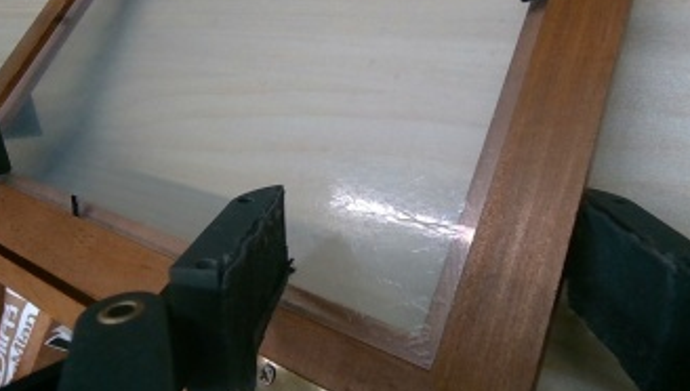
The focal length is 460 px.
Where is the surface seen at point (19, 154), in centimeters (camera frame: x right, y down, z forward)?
(-18.6, -2.4, 27.8)

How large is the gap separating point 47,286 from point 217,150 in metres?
0.078

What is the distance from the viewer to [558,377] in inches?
4.46

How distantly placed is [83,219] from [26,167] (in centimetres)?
15.6

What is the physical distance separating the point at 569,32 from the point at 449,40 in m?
0.057

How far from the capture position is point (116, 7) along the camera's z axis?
0.263 metres

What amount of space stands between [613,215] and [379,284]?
8.2 centimetres

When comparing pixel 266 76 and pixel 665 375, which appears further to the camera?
pixel 266 76

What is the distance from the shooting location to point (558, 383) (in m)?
0.113

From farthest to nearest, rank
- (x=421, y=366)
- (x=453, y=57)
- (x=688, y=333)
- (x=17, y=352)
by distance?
(x=17, y=352), (x=453, y=57), (x=421, y=366), (x=688, y=333)

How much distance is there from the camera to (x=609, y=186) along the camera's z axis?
0.116 meters

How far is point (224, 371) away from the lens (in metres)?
0.071

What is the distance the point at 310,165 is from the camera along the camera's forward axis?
169 millimetres

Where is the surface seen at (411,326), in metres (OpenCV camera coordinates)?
(0.020, 0.039, 0.136)

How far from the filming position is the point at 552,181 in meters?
0.087

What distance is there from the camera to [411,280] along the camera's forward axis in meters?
0.139

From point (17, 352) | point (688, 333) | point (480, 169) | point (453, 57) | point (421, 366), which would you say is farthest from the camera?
point (17, 352)

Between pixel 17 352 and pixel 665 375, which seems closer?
pixel 665 375

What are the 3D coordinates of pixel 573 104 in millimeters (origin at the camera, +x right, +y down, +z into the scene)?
(47, -19, 90)

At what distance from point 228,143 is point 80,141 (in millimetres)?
105

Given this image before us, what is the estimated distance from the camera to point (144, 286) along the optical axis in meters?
0.109

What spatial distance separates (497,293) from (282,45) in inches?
5.65

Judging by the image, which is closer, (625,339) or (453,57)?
(625,339)
